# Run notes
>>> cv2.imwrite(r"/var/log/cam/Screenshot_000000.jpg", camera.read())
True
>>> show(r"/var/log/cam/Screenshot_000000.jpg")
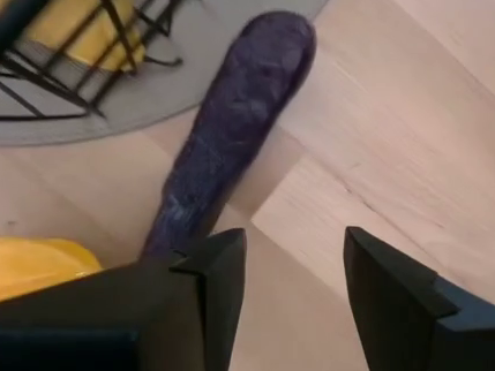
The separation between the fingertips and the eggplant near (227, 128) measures 2.3 inches.
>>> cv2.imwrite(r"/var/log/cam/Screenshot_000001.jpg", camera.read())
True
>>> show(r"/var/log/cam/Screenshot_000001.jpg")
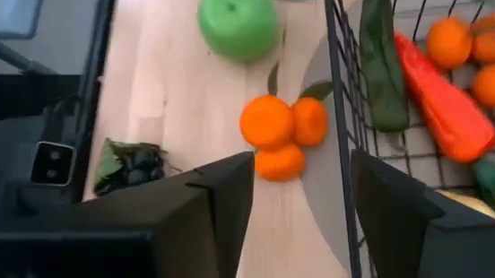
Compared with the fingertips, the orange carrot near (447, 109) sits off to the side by 4.6 inches to the right.
